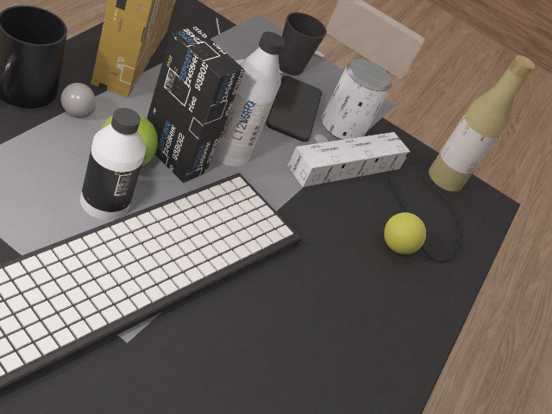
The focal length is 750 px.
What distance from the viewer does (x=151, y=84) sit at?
3.623ft

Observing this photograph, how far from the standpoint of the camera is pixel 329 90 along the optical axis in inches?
49.23

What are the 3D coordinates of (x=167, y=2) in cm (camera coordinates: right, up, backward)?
(-15.9, 30.0, -109.6)

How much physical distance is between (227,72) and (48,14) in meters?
0.273

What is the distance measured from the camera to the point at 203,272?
86.8 centimetres

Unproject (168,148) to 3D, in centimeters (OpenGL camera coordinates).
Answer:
(-14.0, 7.6, -97.7)

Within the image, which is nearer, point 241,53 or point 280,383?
point 280,383

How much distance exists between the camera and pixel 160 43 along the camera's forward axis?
1.184m

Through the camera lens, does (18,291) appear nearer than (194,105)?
Yes

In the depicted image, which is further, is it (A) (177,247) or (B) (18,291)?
(A) (177,247)

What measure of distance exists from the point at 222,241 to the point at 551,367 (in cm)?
174.3

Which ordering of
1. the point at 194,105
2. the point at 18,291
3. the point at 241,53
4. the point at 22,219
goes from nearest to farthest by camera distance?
1. the point at 18,291
2. the point at 22,219
3. the point at 194,105
4. the point at 241,53

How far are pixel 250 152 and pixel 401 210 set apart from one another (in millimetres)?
242

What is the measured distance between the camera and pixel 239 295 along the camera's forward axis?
885 millimetres

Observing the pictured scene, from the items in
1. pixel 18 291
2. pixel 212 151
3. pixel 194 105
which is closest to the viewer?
pixel 18 291

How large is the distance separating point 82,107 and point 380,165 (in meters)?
0.442

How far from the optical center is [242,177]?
3.309 ft

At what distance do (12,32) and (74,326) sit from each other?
43.6 cm

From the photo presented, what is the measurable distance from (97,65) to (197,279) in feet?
1.200

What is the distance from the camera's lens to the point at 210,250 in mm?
894

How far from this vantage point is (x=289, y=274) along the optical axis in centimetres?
93.4

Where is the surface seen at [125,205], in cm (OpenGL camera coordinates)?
(-18.0, 0.2, -89.3)

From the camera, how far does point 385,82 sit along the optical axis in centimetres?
111.3
